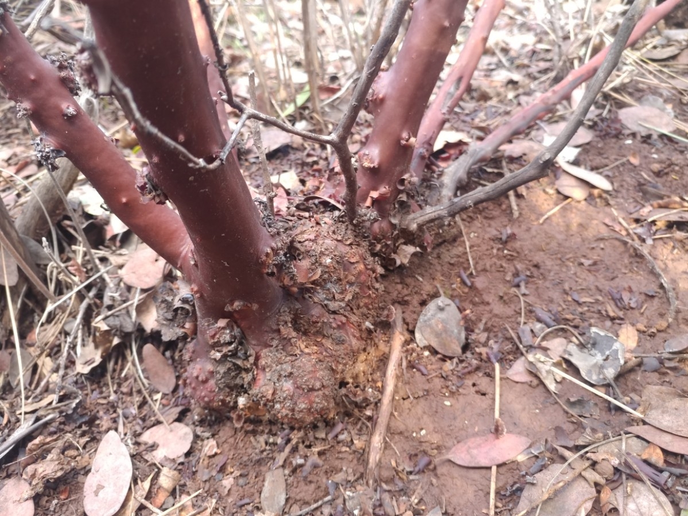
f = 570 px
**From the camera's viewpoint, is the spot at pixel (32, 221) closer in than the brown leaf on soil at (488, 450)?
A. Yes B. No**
B

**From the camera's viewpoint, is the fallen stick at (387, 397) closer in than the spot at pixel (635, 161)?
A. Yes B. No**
A

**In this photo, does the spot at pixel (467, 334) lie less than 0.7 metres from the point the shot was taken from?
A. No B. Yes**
B

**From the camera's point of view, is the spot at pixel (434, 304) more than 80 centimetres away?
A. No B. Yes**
A

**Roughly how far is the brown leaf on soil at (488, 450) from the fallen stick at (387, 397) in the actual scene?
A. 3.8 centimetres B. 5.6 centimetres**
B

